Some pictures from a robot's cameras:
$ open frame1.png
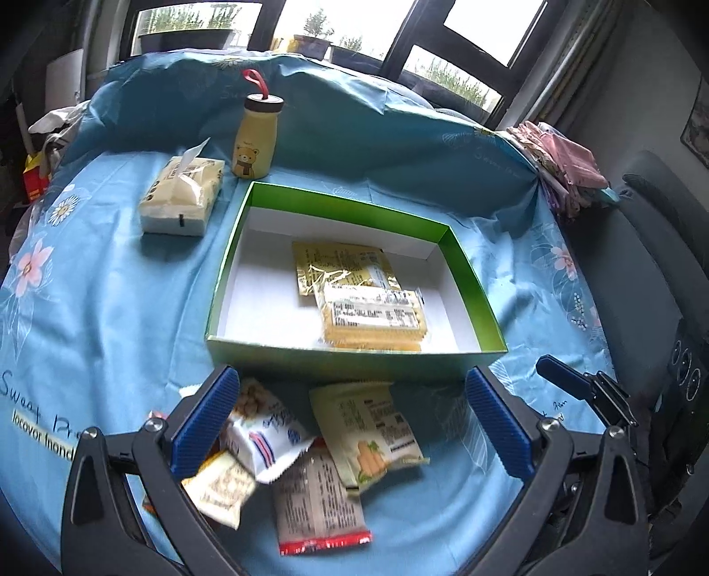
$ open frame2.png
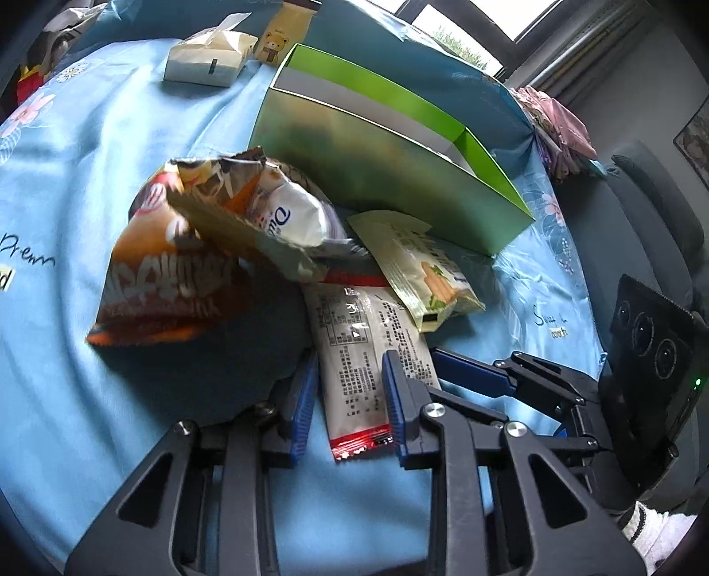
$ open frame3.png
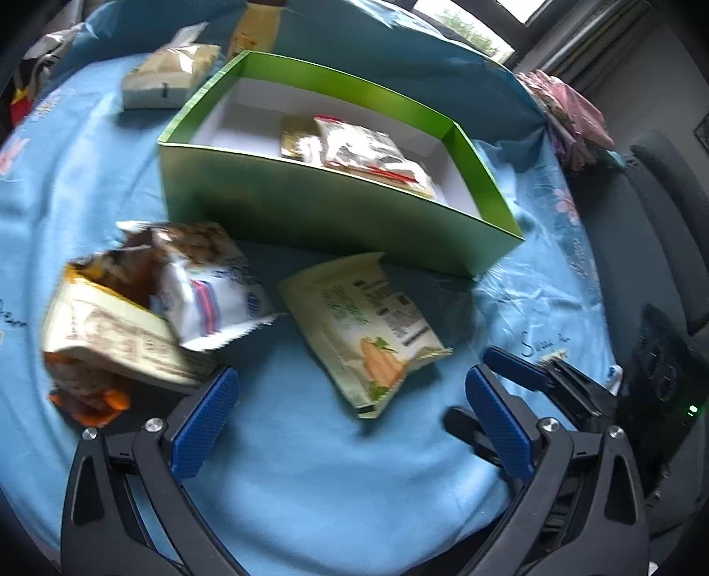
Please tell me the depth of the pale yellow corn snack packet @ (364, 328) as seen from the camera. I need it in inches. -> 6.2 inches.
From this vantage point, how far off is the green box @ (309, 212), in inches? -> Roughly 6.3 inches.
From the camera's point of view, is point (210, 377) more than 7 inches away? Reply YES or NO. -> NO
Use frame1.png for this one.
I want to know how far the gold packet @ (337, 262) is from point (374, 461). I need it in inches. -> Approximately 9.0 inches.
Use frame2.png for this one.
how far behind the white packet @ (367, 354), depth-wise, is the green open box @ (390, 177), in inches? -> Just about 2.1 inches.
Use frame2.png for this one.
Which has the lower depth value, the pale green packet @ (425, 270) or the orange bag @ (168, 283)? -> the orange bag
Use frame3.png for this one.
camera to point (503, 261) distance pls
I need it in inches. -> About 12.1 inches from the camera.
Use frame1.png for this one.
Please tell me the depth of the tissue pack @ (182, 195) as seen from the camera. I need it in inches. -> About 9.9 inches.
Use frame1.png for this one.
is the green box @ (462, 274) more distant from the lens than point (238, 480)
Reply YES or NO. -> YES
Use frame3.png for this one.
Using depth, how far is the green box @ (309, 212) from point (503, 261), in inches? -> About 10.3 inches apart.
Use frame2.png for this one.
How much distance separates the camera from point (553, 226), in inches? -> It's roughly 22.9 inches from the lens.
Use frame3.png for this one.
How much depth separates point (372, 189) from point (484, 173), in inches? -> Just about 3.9 inches.
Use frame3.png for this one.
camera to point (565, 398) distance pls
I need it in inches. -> I'd estimate 5.5 inches.
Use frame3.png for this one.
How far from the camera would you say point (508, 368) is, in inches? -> It's roughly 6.8 inches from the lens.
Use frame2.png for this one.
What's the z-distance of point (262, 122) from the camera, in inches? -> Roughly 5.1 inches.
